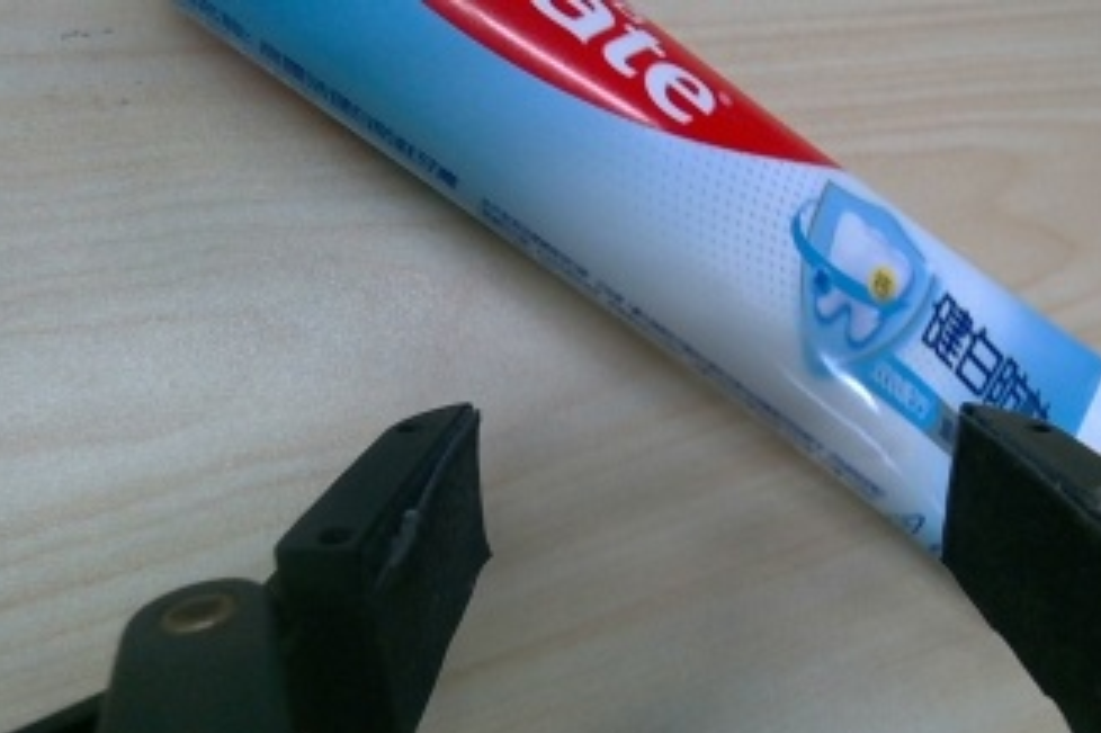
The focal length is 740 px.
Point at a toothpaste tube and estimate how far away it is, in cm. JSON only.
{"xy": [542, 106], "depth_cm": 10.1}
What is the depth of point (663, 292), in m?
0.111
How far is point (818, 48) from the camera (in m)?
0.147
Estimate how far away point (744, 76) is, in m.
0.142
